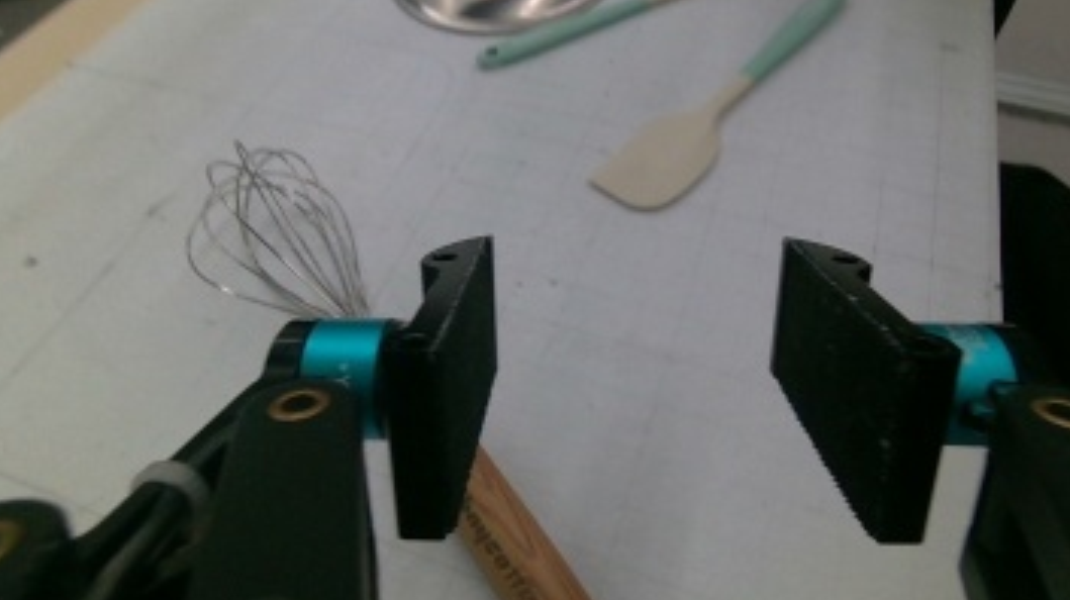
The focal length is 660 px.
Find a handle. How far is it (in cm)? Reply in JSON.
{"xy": [528, 556], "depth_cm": 20.2}
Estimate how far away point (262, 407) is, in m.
0.068
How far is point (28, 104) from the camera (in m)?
0.365
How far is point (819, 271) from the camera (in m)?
0.094
